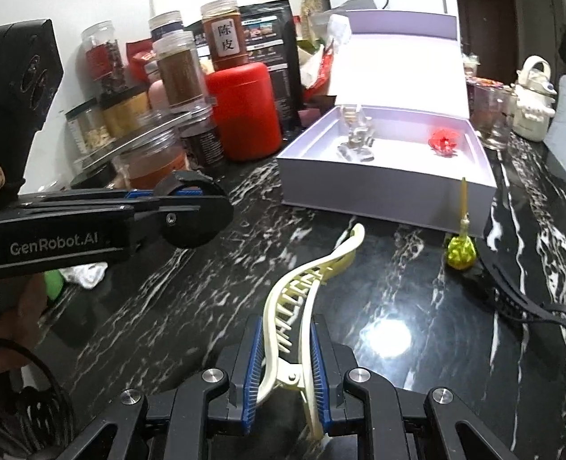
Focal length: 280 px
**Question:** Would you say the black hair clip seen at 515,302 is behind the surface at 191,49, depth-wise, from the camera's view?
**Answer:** No

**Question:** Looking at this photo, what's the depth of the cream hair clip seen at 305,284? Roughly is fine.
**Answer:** The cream hair clip seen at 305,284 sits about 12 centimeters away.

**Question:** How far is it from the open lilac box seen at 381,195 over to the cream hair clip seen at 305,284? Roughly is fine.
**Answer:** About 16 centimeters, straight-line.

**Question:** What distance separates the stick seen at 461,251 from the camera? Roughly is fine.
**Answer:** The stick seen at 461,251 sits about 18 centimeters away.

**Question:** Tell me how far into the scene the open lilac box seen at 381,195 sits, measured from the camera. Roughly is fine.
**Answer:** Its depth is about 25 centimeters.

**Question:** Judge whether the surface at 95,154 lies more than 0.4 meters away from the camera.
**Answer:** No

